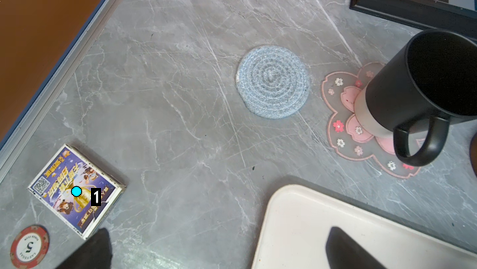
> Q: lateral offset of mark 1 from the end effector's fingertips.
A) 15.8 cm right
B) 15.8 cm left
B)
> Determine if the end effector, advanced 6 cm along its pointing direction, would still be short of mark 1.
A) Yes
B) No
A)
